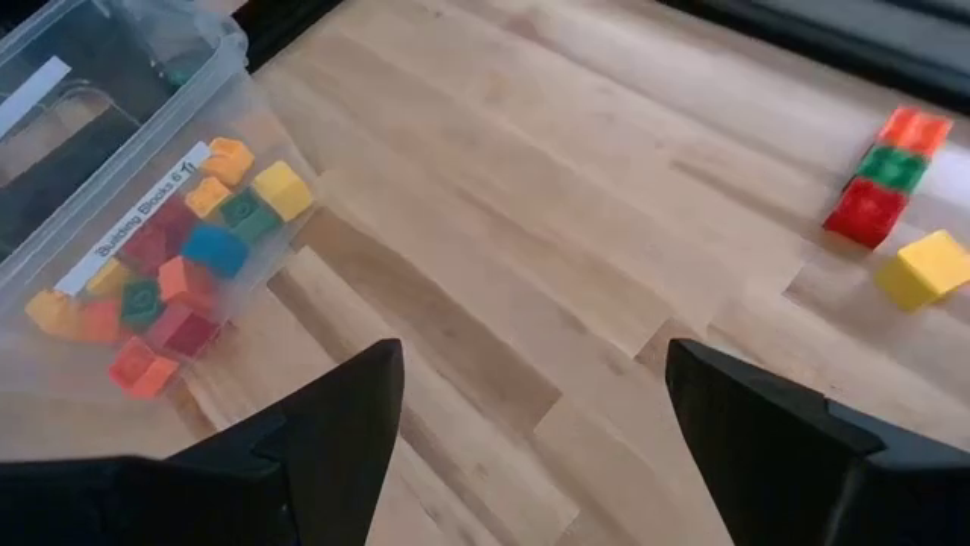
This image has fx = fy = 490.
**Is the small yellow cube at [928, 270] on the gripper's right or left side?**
Right.

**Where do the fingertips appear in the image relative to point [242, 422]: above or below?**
Above.

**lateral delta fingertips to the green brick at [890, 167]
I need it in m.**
0.236 metres right.

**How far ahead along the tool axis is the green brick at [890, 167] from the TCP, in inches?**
8.4 inches.

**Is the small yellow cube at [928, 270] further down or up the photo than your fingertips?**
Up.

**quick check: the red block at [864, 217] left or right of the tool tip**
Right.

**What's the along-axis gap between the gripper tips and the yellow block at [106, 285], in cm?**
16.2 centimetres.

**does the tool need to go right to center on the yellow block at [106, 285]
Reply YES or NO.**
NO.

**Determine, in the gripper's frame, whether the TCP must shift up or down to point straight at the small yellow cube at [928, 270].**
Down.

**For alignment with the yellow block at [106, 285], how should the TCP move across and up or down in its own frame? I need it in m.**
0.232 metres left / 0.049 metres down.

